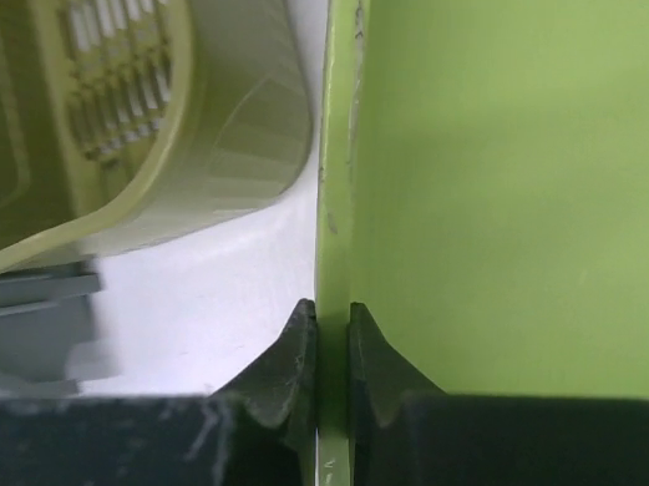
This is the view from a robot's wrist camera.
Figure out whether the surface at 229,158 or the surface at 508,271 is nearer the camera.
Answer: surface at 508,271
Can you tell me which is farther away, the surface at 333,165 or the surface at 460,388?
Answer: surface at 460,388
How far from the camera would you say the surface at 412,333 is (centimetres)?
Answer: 18.4
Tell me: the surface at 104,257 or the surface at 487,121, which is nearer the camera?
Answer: surface at 487,121
